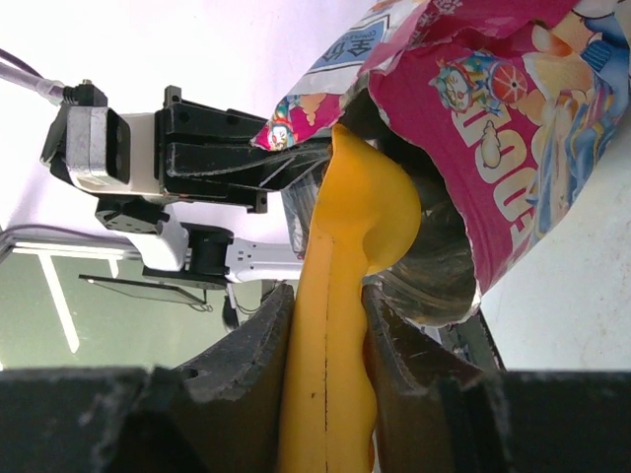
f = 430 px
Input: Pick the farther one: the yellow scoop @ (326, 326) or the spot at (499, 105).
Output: spot at (499, 105)
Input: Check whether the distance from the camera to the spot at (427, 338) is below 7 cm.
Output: no
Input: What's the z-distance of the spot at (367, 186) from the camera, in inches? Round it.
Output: 7
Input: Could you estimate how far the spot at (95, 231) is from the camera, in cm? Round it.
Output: 100
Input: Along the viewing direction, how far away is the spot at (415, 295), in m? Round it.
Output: 0.26
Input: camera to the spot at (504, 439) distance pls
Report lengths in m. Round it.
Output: 0.03
